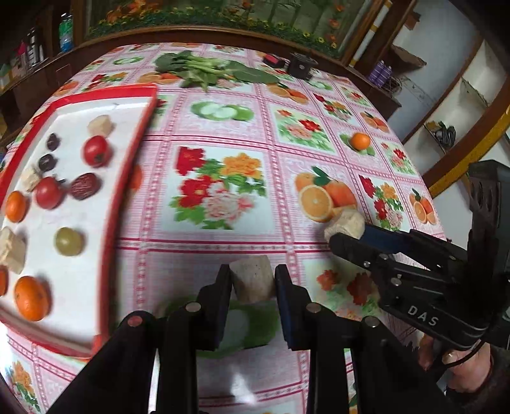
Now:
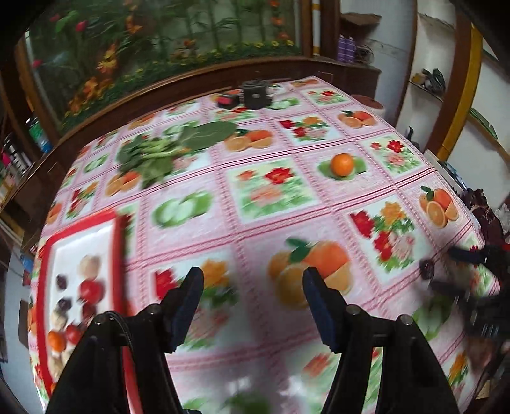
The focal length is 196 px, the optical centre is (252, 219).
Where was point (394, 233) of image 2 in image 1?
[388, 205]
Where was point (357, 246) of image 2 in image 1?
[362, 198]
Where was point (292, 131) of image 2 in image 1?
[323, 104]
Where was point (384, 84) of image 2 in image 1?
[399, 117]
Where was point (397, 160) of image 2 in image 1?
[399, 162]
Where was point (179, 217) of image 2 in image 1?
[219, 115]
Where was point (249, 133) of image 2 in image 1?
[288, 89]
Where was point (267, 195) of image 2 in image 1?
[300, 132]
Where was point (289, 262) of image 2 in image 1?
[313, 182]
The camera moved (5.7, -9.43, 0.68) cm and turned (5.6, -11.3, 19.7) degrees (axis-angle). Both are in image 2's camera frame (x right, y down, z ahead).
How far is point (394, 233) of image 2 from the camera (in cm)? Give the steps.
Match in image 1: (388, 205)
Lens distortion: too large to triangulate
Estimated depth ≈ 19.8 cm
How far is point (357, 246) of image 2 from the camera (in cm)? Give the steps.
Match in image 1: (362, 198)
Lens distortion: too large to triangulate
Estimated depth ≈ 19.7 cm
